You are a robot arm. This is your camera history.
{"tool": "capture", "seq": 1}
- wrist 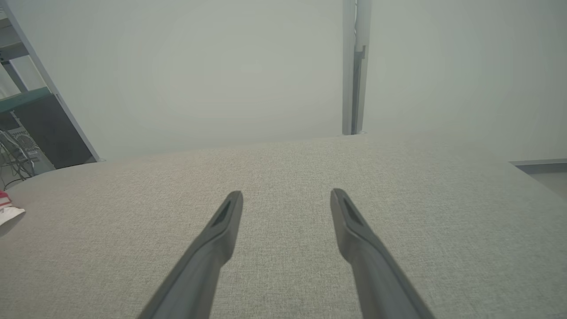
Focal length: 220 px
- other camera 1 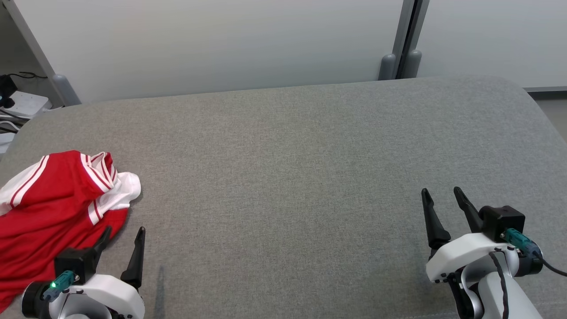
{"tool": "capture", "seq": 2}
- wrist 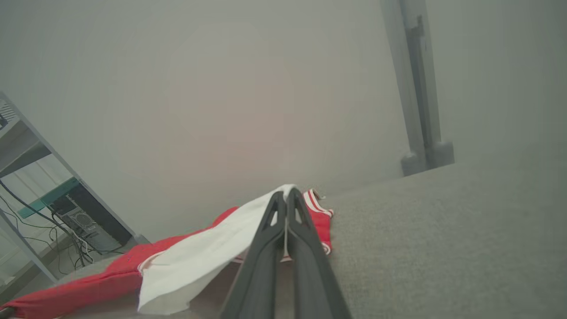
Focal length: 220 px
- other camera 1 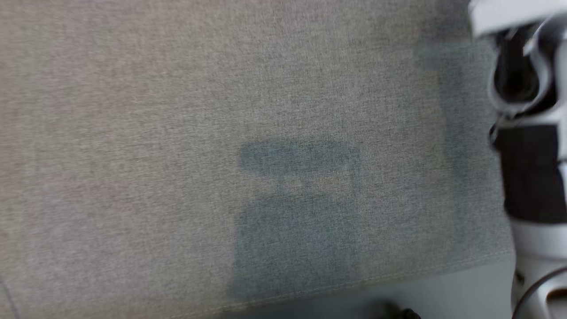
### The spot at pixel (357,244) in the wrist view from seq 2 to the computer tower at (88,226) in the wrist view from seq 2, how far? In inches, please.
Straight line: 51.1in.

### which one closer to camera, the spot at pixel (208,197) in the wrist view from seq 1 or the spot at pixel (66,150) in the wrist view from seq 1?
The spot at pixel (208,197) in the wrist view from seq 1, I think.

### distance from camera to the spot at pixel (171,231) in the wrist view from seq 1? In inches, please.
Maybe 10.4in.

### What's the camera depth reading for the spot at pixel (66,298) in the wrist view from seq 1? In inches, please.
Approximately 8.2in.

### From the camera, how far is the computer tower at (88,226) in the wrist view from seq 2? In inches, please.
It's 39.6in away.

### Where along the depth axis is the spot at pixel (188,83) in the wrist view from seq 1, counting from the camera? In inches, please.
The camera is 25.5in from the spot at pixel (188,83) in the wrist view from seq 1.

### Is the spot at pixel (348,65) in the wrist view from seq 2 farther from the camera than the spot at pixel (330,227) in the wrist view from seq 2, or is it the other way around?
That would be the spot at pixel (348,65) in the wrist view from seq 2.

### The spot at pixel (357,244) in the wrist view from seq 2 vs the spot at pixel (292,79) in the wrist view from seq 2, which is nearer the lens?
The spot at pixel (357,244) in the wrist view from seq 2, I think.

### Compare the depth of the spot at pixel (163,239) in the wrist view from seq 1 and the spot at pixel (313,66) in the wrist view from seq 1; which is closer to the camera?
That would be the spot at pixel (163,239) in the wrist view from seq 1.

